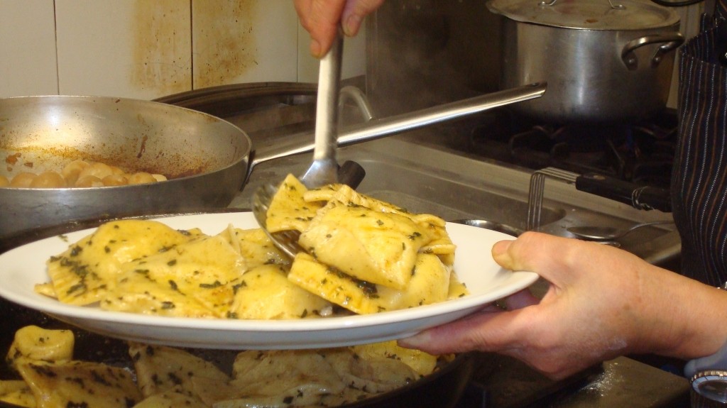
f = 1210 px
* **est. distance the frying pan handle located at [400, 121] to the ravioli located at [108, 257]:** 37 cm
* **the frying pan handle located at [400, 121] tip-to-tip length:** 27 cm
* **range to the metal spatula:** 99 cm
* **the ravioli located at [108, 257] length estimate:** 11 cm
